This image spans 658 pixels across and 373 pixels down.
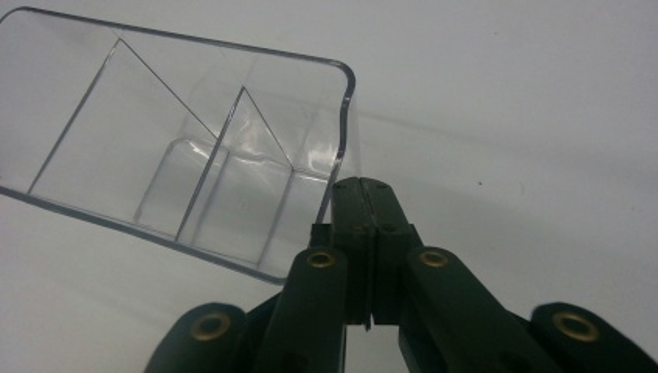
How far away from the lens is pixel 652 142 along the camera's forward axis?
0.173 meters

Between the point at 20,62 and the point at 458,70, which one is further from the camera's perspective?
the point at 20,62

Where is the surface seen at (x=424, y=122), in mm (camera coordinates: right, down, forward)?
(55, -37, 195)

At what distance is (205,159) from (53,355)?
0.131 metres

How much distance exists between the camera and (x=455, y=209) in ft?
0.577

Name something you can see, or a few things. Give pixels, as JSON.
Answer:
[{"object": "clear box", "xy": [193, 146]}]

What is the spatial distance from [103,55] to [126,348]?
0.207 metres

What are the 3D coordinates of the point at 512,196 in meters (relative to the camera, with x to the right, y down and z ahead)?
(0.096, 0.005, 0.174)

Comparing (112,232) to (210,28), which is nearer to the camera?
(112,232)

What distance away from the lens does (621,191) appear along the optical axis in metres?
0.168

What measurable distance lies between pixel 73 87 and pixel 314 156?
19.2cm

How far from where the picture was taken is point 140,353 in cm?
17.3

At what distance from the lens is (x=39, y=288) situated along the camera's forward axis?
19.2 centimetres

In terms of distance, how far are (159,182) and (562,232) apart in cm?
22.4

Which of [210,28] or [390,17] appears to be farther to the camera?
[210,28]

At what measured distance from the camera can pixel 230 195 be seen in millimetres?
197

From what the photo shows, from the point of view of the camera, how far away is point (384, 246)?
0.078 m

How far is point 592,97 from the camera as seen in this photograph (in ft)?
0.609
